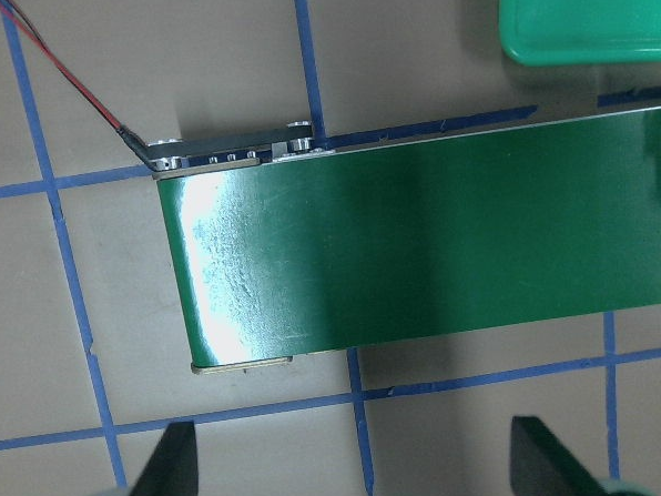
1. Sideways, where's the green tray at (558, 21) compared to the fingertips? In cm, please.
right by 19.1
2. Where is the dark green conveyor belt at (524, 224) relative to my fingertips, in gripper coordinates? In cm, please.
right by 14.6; up by 4.8; forward by 23.3
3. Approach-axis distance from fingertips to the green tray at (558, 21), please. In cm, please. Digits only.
29.0
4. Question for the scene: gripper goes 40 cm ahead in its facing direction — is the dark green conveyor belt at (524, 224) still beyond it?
no
